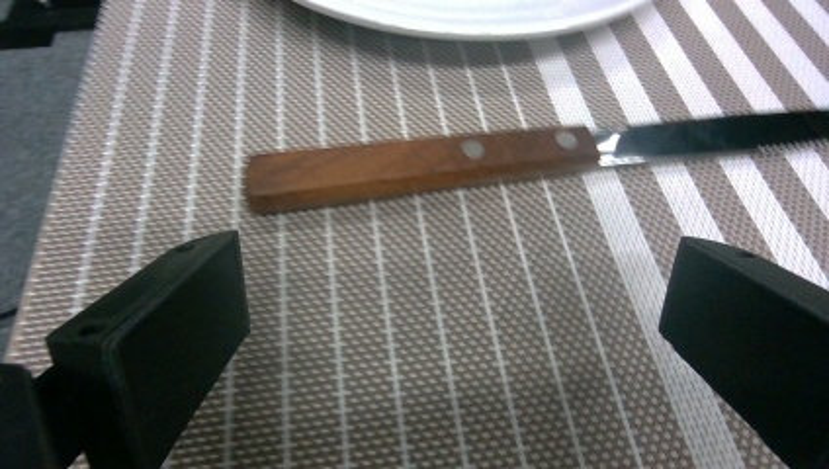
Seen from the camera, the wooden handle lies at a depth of 4.4 in.
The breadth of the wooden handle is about 0.5 in.
